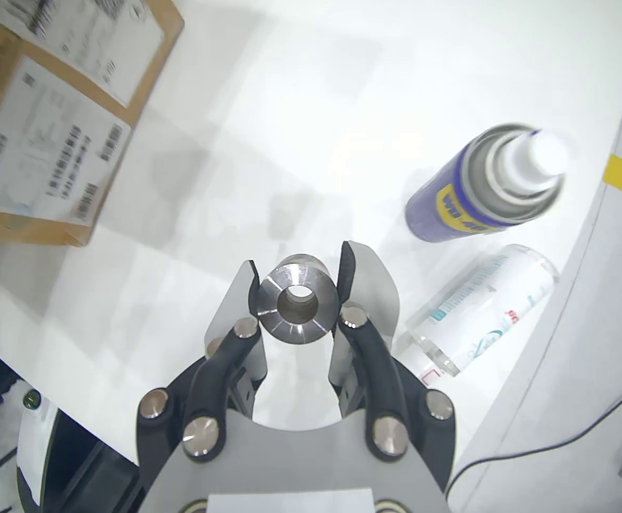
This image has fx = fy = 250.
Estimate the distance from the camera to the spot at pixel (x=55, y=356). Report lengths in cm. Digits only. 23.8
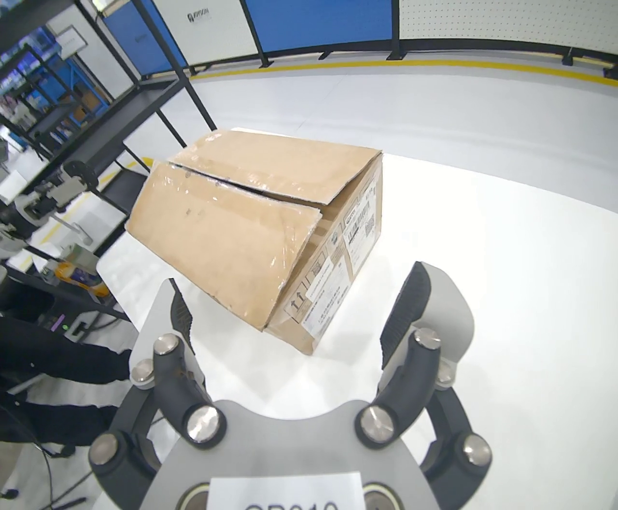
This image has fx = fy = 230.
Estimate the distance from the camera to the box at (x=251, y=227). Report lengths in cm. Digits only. 25.2
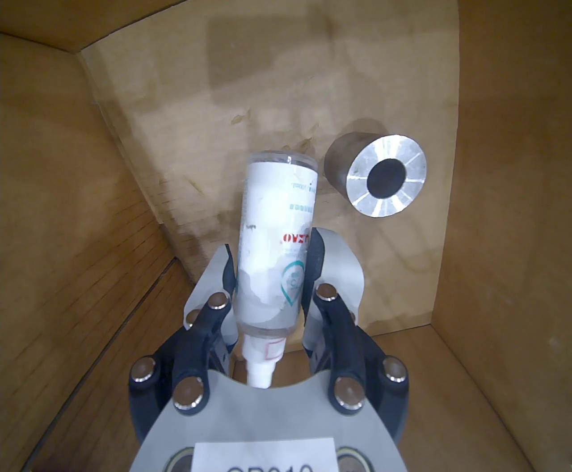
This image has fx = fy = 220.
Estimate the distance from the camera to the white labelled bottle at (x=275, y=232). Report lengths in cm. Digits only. 11.3
